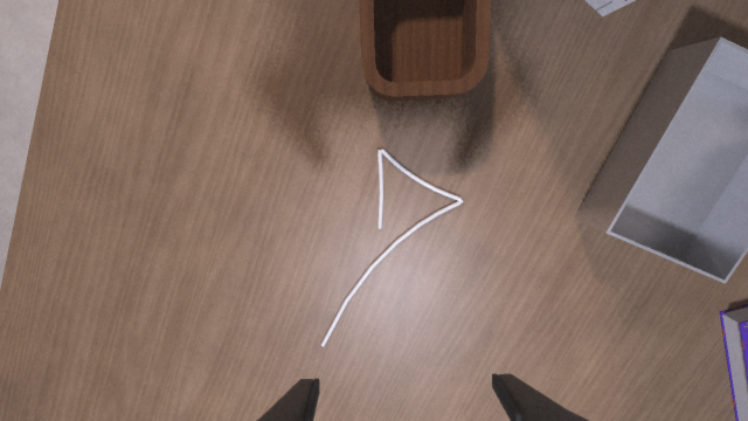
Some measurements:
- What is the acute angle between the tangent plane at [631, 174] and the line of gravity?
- 1°.
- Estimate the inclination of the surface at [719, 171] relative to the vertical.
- 90°.
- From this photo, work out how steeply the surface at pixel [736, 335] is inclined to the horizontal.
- 86°.
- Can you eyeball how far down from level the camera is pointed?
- 77°.
